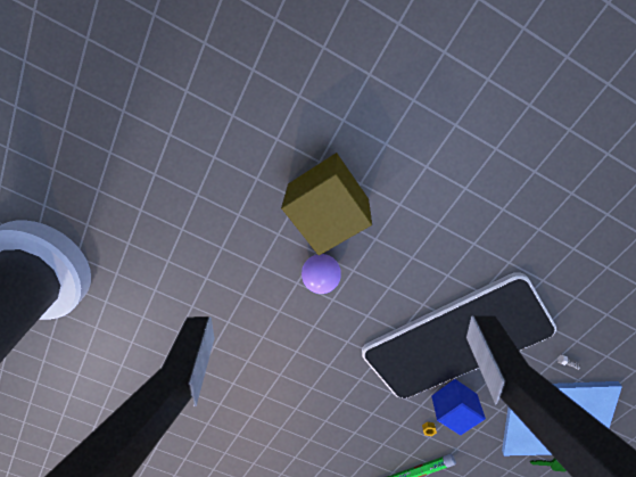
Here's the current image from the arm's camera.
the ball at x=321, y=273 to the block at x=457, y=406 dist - 7.4 in
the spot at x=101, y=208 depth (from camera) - 13.8 in
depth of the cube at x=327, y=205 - 11.4 in
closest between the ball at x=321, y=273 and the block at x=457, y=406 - the ball
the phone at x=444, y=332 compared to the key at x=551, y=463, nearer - the phone
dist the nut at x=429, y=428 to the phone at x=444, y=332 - 5.0 in
